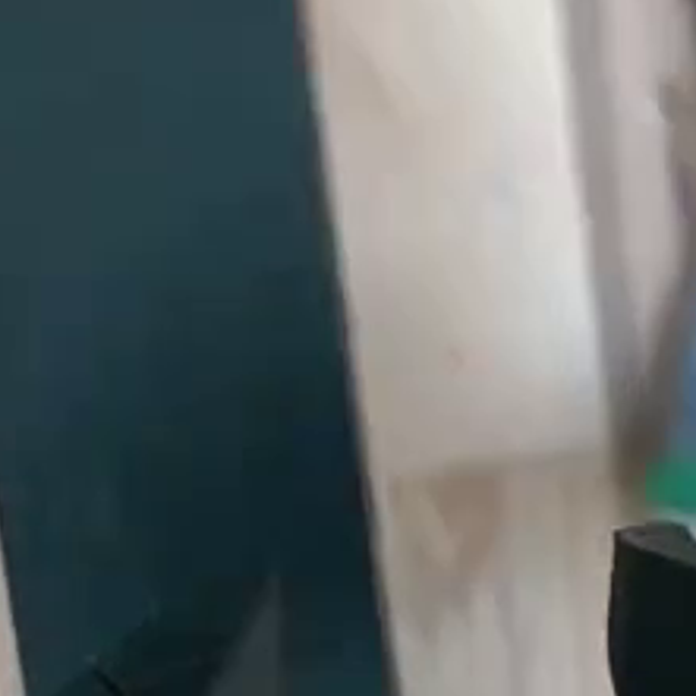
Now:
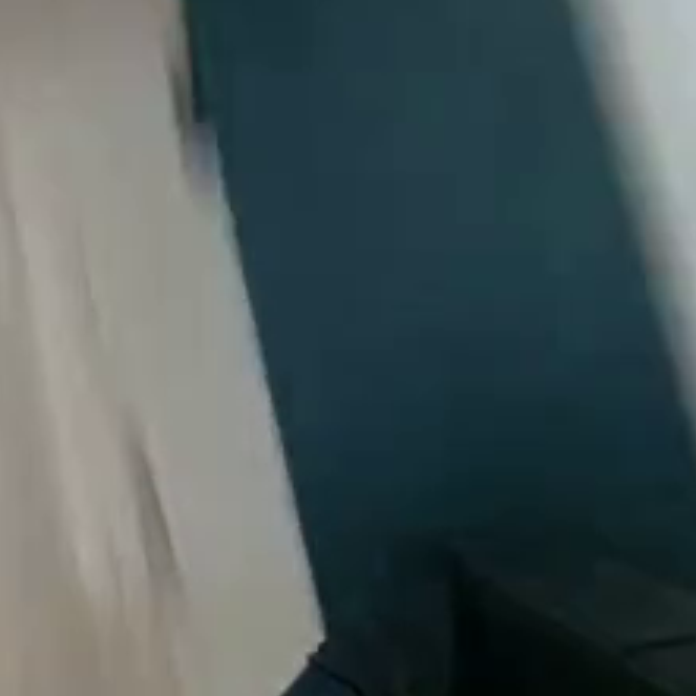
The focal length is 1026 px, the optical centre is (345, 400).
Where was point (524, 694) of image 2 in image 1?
on the gripper
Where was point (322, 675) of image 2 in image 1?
on the gripper
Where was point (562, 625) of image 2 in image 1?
on the gripper
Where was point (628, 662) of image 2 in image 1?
on the gripper
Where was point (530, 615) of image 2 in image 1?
on the gripper
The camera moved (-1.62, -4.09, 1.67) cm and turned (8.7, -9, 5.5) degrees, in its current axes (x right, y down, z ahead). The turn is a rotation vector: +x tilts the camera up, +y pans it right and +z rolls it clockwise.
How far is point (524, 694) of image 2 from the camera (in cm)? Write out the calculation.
In image 1: it moves with the camera, so can't triangulate
Depth ≈ 8.0 cm
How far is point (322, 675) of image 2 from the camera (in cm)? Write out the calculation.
In image 1: it moves with the camera, so can't triangulate
Depth ≈ 7.3 cm
